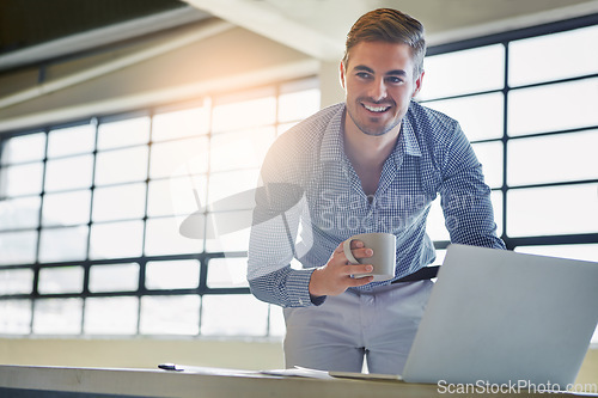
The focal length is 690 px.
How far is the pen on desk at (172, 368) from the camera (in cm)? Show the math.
Opposite edges: (157, 367), (183, 368)
Physical span: about 3.7 cm
Apparent span = sqrt((183 - 157)^2 + (368 - 367)^2) = 26 px
Distance = focal length * physical span / apparent span = 690 * 3.7 / 26 = 98.2 cm
